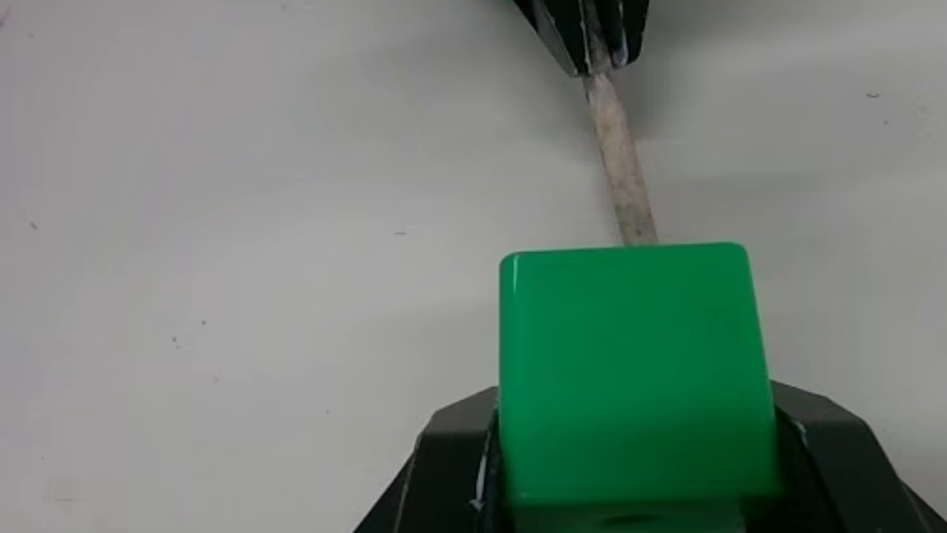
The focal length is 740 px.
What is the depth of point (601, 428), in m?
0.073
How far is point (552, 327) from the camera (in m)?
0.077
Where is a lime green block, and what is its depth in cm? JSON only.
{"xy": [636, 395], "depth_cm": 7.4}
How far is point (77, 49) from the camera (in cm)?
12.9
